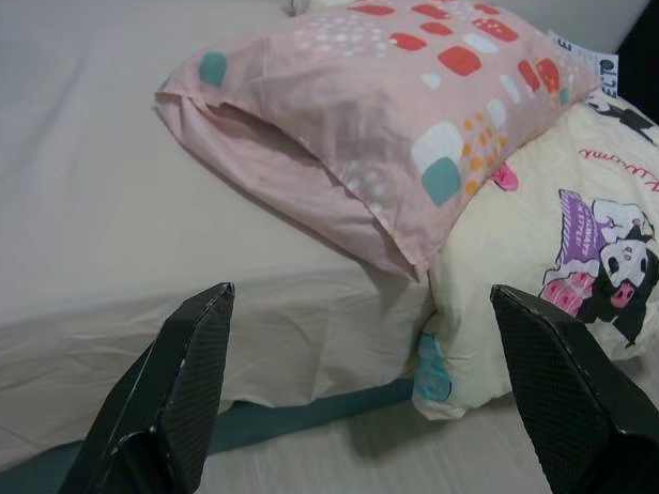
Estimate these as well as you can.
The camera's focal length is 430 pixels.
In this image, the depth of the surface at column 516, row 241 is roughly 51 cm.
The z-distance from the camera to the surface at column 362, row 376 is 56 cm.
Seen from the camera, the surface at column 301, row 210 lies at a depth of 46 cm.
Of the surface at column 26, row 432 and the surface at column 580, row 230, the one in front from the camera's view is the surface at column 26, row 432.
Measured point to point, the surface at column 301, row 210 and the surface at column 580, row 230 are 38 cm apart.
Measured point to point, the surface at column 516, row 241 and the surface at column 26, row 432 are 59 cm apart.
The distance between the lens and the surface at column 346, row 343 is 51 cm.
